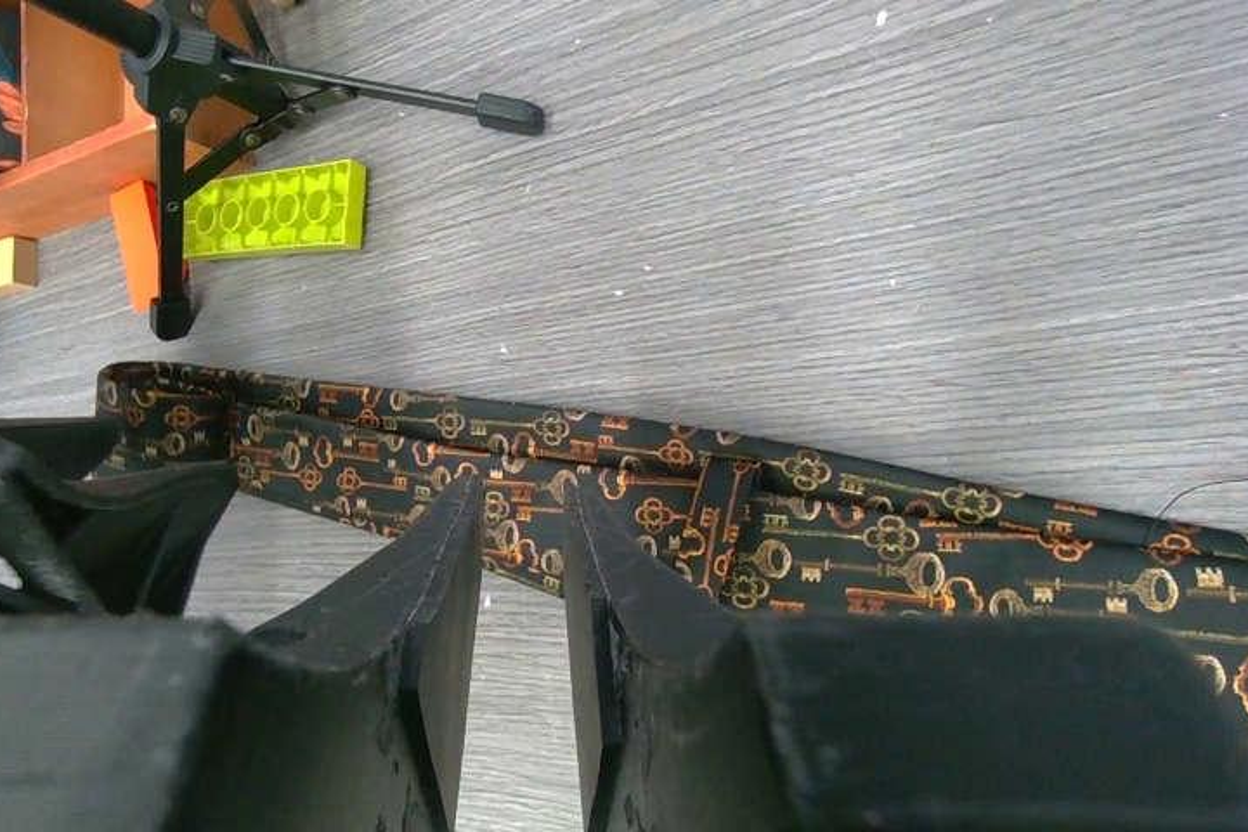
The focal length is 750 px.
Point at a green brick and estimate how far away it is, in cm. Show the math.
Location: (276, 212)
Endpoints: (273, 171), (279, 254)
Span in the image = sqrt((279 - 273)^2 + (254 - 171)^2) = 83 px
Actual span ≈ 3.5 cm
Depth = focal length * actual span / span in the image = 750 * 3.5 / 83 = 31.6 cm
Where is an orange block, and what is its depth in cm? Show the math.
Location: (132, 200)
Endpoints: (131, 183), (148, 307)
Span in the image = sqrt((148 - 131)^2 + (307 - 183)^2) = 125 px
Actual span ≈ 5.5 cm
Depth = focal length * actual span / span in the image = 750 * 5.5 / 125 = 33.0 cm
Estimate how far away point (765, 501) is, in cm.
20.3
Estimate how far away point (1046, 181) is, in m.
0.18
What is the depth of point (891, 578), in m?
0.19
